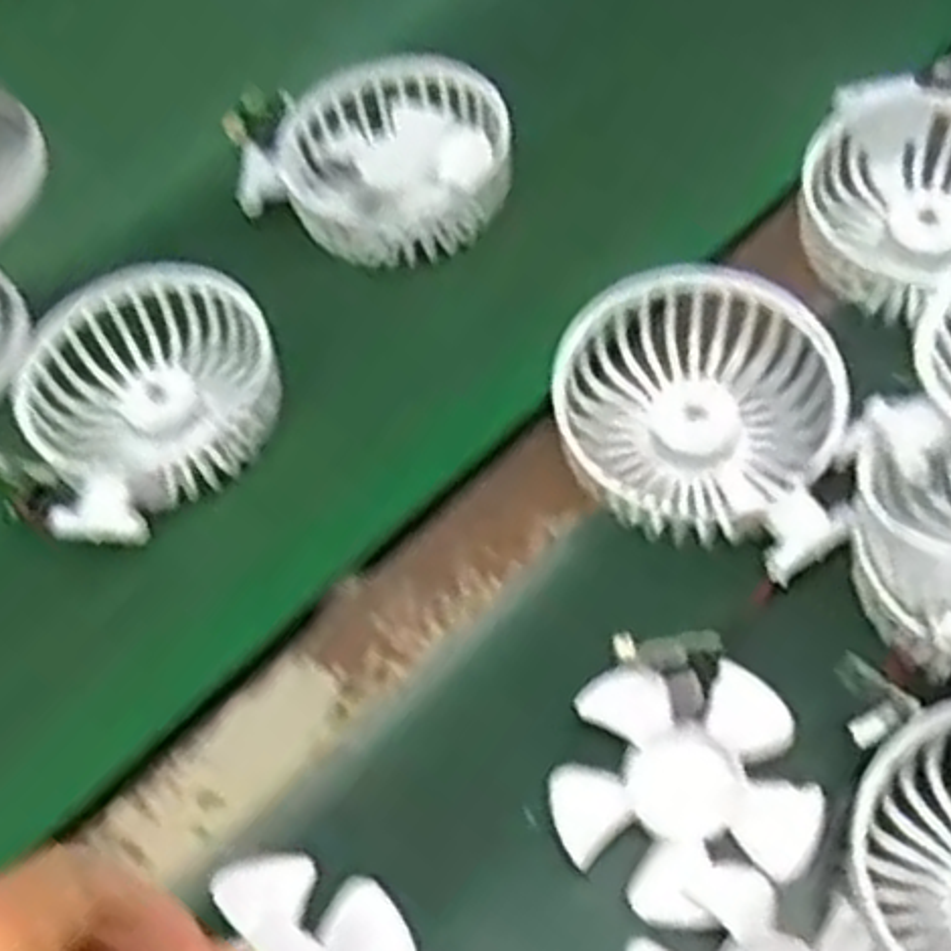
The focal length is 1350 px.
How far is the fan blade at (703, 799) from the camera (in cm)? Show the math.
Edges: (728, 659), (728, 934)
Real size ≈ 7.6 cm
Apparent size = 934 - 659 = 275 px
Depth = focal length × real size / apparent size = 1350 × 7.6 / 275 = 37.3 cm
